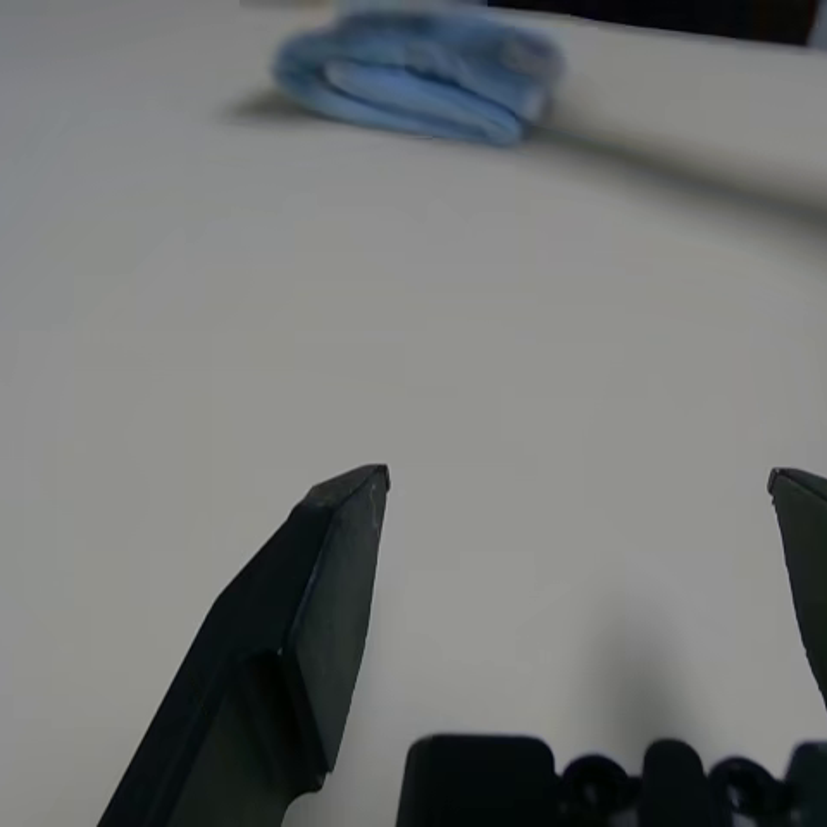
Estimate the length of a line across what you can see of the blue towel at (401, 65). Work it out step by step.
Real span ~ 19.4 cm
Endpoints: (281, 47), (550, 89)
Apparent span = sqrt((550 - 281)**2 + (89 - 47)**2) = 272 px
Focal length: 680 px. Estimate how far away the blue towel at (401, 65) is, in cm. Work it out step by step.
Depth = focal length * real span / apparent span = 680 * 19.4 / 272 = 48.5 cm
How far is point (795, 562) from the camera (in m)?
0.110
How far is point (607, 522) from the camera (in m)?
0.225
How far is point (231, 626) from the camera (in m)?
0.077
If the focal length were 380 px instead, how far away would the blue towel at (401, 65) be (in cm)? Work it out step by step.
Depth = focal length * real span / apparent span = 380 * 19.4 / 272 = 27.1 cm
